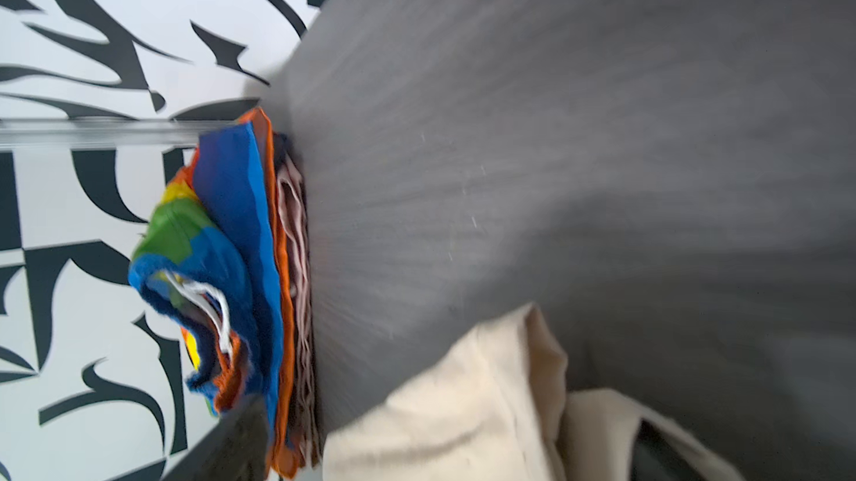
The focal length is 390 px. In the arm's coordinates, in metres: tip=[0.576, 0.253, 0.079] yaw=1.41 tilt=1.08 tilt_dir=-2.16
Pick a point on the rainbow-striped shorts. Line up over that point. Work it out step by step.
Rainbow-striped shorts: at (179, 236)
Going straight down, the gripper lands at: (574, 353)
Gap right in the image ≈ -0.364 m
Gap up in the image ≈ -0.018 m (as if seen from straight overhead; perspective puts the point's pixel above the landing spot)
Image right, in the arm's axes = (cos(yaw), sin(yaw)) = (cos(1.41), sin(1.41)) = (0.160, 0.987)
Image up, in the arm's axes = (-sin(yaw), cos(yaw)) = (-0.987, 0.160)
Move = gap right × image right + gap up × image up = -0.364 × (0.160, 0.987) + (-0.018) × (-0.987, 0.160) = (-0.040, -0.362) m
Goal = tip + move = (0.576, 0.253) + (-0.040, -0.362) = (0.536, -0.109) m
Distance to move = √((-0.040)² + (-0.362)²) = 0.364 m
Already lined up (within 0.02 m)? 0.364 ≥ 0.02, so no
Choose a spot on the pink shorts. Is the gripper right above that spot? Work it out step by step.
Pink shorts: at (295, 260)
Going straight down, the gripper lands at: (574, 353)
Gap right in the image ≈ -0.301 m
Gap up in the image ≈ -0.039 m (as if seen from straight overhead; perspective puts the point's pixel above the landing spot)
Image right, in the arm's axes = (cos(yaw), sin(yaw)) = (cos(1.41), sin(1.41)) = (0.160, 0.987)
Image up, in the arm's axes = (-sin(yaw), cos(yaw)) = (-0.987, 0.160)
Move = gap right × image right + gap up × image up = -0.301 × (0.160, 0.987) + (-0.039) × (-0.987, 0.160) = (-0.010, -0.303) m
Goal = tip + move = (0.576, 0.253) + (-0.010, -0.303) = (0.566, -0.050) m
Distance to move = √((-0.010)² + (-0.303)²) = 0.303 m
Lined up (within 0.02 m)? 0.303 ≥ 0.02, so no
